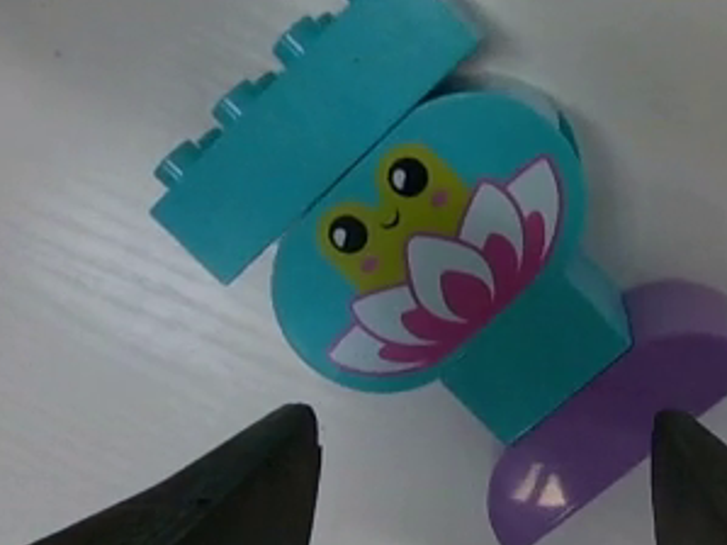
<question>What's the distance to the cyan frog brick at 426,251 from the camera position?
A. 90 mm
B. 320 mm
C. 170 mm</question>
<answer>C.</answer>
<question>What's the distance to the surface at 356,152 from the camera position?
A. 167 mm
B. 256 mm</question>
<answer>A.</answer>
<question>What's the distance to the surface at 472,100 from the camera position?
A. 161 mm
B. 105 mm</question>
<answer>A.</answer>
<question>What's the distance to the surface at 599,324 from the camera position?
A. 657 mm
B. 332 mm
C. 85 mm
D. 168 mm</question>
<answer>D.</answer>
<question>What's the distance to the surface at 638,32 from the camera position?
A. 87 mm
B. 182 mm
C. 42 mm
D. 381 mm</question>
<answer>B.</answer>
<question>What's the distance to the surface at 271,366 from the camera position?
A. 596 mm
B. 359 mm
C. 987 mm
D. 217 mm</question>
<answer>D.</answer>
